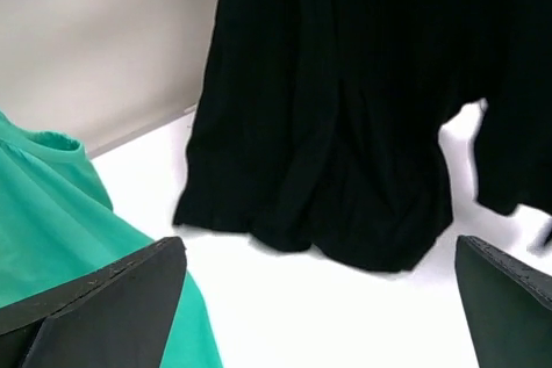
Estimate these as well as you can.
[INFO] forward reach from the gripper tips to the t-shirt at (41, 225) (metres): 0.115
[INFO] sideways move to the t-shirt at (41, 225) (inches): 8.4 left
